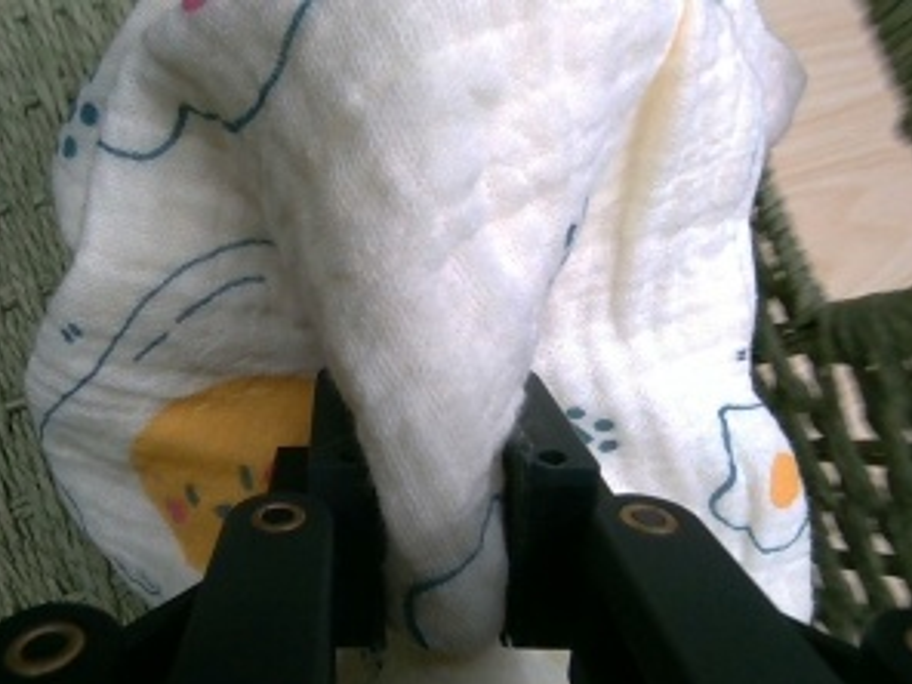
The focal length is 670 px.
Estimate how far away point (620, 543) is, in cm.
6.8
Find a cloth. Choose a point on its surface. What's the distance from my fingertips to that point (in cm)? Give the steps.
Where the fingertips would meet: pixel (420, 414), depth ≈ 11.4 cm
Cloth: pixel (405, 192), depth ≈ 7.9 cm
Ahead = object depth − fingertip depth = 7.9 − 11.4 = -3.5 cm
Right of the fingertips ≈ -0.5 cm
Down from the fingertips ≈ -2.9 cm
Total distance = √(ahead² + right² + down²) = √((-3.5)² + (-0.5)² + (-2.9)²) = 4.6 cm
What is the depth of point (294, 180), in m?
0.08
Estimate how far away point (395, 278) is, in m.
0.08
